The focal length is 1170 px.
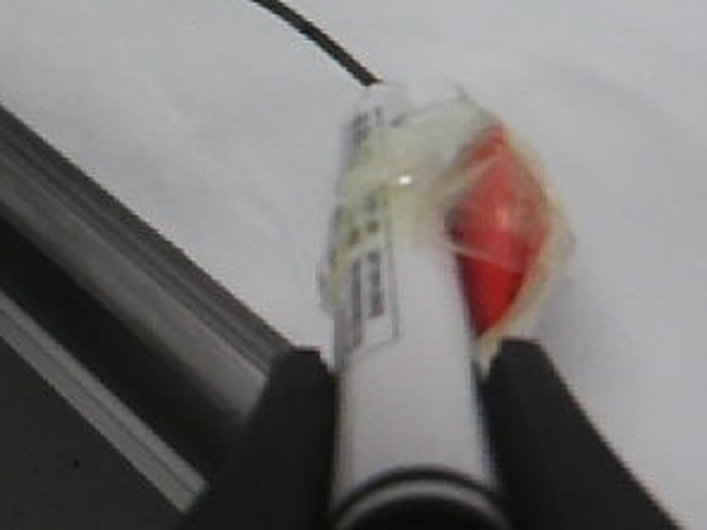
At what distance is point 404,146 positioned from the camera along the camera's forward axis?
15.6 centimetres

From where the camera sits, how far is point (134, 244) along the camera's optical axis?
246 millimetres

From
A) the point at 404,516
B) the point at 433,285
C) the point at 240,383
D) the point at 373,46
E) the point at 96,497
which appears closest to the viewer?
the point at 404,516

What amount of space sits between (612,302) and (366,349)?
0.292 feet

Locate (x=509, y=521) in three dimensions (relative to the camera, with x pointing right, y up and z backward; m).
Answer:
(0.012, -0.019, -0.088)

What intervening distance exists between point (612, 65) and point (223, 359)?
0.320 feet

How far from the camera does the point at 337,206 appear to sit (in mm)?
155

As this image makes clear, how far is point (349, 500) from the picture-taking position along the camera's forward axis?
0.089 metres

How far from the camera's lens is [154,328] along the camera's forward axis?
0.795ft

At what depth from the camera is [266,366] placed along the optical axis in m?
0.230

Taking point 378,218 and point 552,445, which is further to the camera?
point 378,218

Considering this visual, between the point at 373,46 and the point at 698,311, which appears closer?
the point at 698,311

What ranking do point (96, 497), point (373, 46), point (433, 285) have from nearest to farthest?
1. point (433, 285)
2. point (373, 46)
3. point (96, 497)

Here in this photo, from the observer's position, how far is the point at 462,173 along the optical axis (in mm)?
146

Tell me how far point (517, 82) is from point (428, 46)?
19mm

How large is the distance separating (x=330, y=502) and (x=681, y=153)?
4.33 inches

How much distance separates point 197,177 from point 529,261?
0.362ft

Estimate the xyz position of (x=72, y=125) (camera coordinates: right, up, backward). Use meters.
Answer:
(-0.060, 0.030, -0.254)

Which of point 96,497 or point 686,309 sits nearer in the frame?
point 686,309

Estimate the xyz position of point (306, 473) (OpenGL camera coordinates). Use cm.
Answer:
(-0.3, -1.6, -9.1)

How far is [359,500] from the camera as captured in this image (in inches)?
3.48

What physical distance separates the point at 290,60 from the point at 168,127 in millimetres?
34

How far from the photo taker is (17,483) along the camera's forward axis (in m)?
1.216
